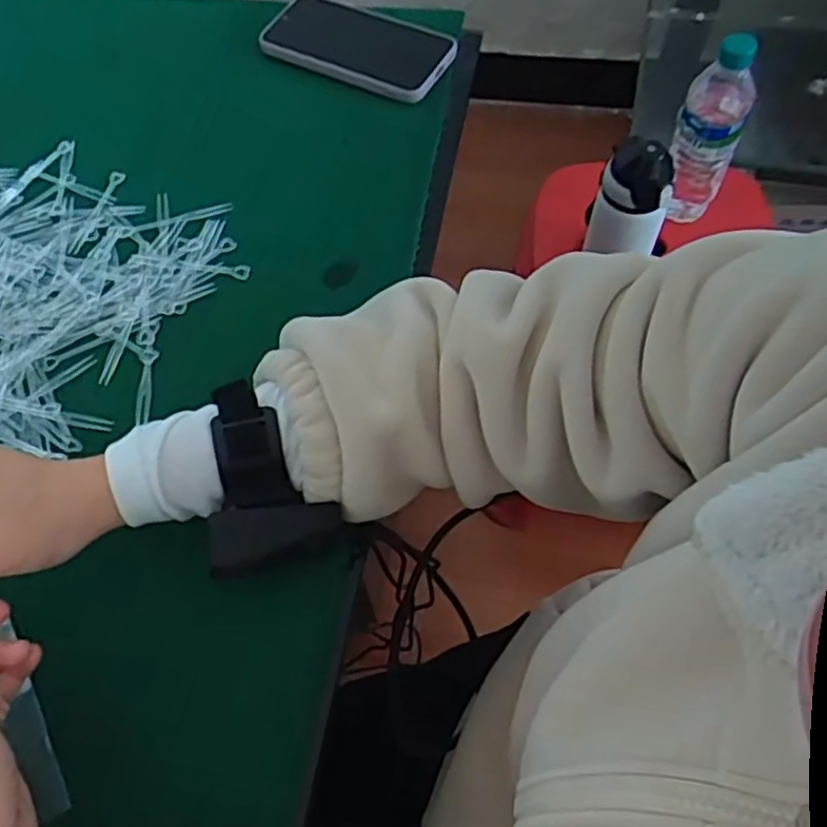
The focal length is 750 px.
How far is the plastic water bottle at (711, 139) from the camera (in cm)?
82.2
